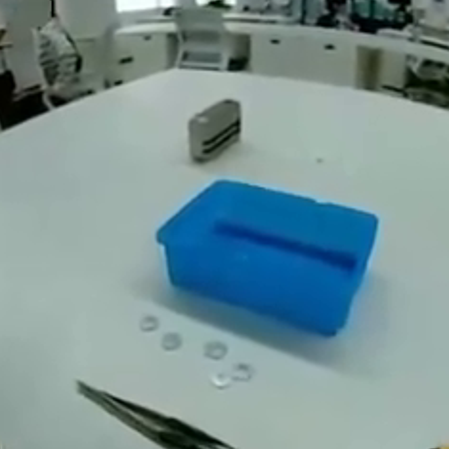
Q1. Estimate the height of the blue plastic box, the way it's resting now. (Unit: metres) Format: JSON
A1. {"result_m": 0.051}

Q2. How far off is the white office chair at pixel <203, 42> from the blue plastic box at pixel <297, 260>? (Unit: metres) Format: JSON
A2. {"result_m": 2.943}

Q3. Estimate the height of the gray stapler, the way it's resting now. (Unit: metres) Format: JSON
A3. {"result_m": 0.067}

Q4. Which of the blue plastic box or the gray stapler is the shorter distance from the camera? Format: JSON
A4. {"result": "blue plastic box"}

